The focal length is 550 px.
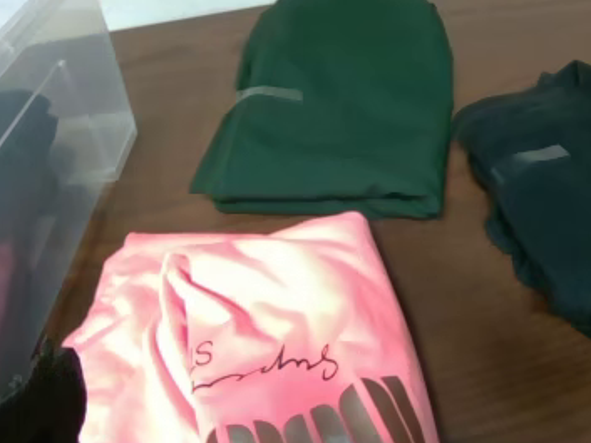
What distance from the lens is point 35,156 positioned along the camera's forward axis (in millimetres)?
294

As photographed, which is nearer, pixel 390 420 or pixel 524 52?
pixel 390 420

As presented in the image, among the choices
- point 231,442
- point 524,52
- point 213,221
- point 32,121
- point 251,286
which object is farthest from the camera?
point 524,52

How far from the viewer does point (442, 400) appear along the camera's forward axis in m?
0.233

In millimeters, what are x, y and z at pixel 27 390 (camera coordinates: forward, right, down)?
(85, -39, 25)

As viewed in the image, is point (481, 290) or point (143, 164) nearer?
point (481, 290)

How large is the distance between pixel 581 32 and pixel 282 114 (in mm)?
283

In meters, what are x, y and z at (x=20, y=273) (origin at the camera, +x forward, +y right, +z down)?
(0.284, -0.134, 0.025)

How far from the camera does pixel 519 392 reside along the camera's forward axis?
22.9 centimetres

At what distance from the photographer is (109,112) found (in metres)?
0.387

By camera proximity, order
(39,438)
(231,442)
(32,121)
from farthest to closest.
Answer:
(32,121)
(231,442)
(39,438)

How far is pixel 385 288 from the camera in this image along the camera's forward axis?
24.8cm

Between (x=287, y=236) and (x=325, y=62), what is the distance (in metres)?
0.174

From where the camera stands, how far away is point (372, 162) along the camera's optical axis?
12.47 inches

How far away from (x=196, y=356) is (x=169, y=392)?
0.65 inches

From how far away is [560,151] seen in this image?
0.906ft

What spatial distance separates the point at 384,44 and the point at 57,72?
22.5 centimetres

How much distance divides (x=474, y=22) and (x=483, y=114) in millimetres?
208

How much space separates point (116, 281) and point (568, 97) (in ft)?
0.935

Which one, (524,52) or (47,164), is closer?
(47,164)

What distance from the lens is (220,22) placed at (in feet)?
1.862

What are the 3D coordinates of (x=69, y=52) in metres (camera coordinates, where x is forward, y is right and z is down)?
(0.322, -0.129, -0.098)

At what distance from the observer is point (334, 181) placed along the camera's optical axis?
31.3 centimetres
